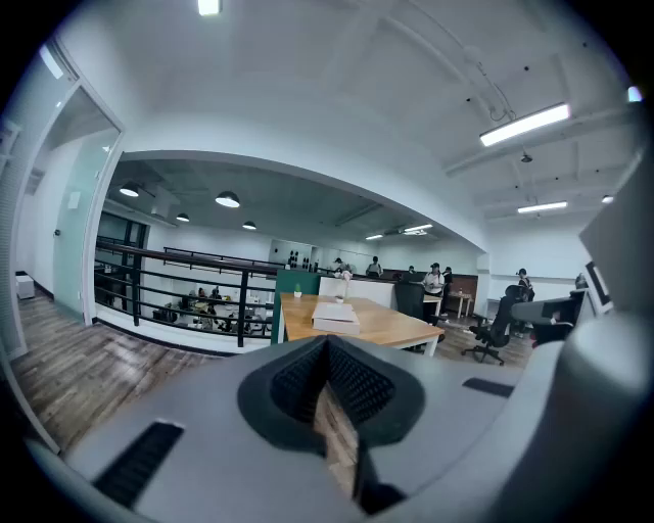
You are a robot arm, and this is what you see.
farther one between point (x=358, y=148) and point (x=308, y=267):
point (x=308, y=267)
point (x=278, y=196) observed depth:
530 centimeters
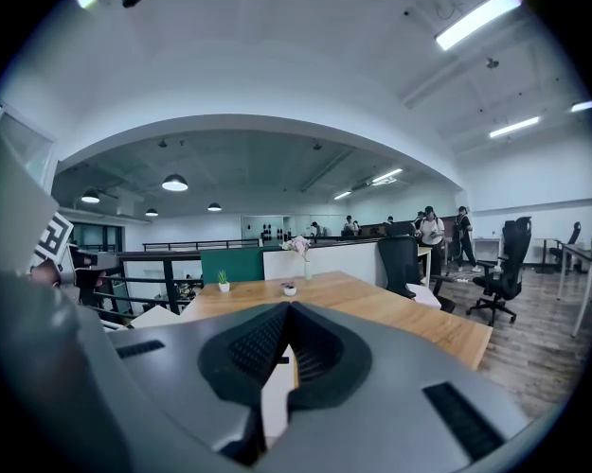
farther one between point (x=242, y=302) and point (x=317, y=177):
point (x=317, y=177)
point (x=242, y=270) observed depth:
97 centimeters
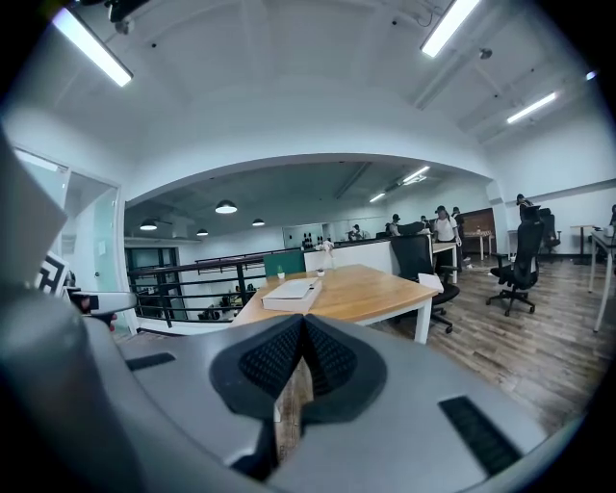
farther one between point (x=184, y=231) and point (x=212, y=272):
point (x=212, y=272)
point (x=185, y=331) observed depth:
146 centimeters
